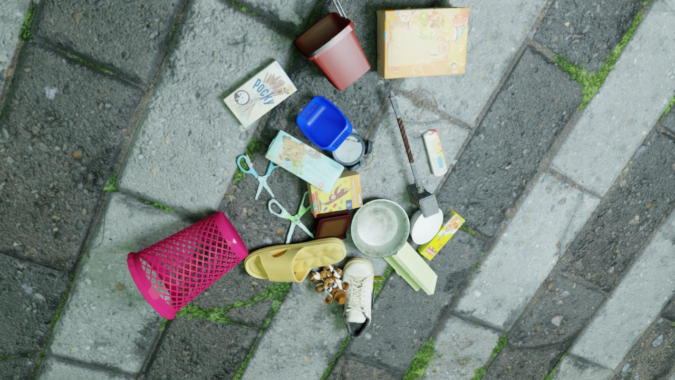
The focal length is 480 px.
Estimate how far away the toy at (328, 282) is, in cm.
127.8
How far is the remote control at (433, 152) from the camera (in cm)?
124.3
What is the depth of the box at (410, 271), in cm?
133.9
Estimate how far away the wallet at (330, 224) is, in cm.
123.5
